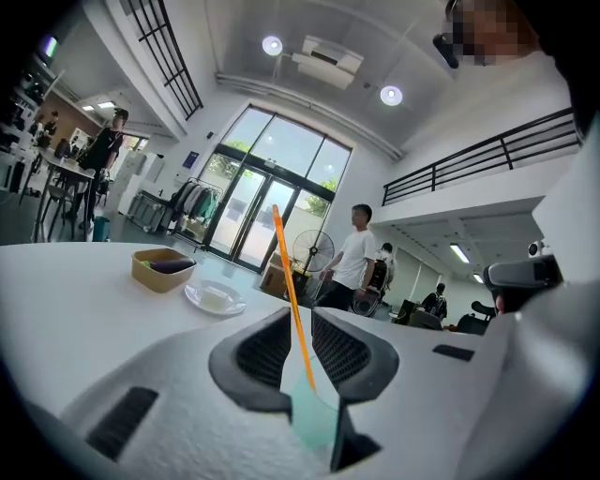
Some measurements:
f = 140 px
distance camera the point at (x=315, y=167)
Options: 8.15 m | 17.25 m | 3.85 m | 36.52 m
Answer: 3.85 m
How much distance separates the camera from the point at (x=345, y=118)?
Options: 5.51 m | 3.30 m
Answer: 3.30 m
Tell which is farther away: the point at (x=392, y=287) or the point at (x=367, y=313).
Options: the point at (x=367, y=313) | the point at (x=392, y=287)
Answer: the point at (x=392, y=287)
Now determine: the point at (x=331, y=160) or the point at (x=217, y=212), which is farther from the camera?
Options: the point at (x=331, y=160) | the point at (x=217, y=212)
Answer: the point at (x=331, y=160)
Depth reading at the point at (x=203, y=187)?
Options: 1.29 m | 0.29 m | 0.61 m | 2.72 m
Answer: 2.72 m
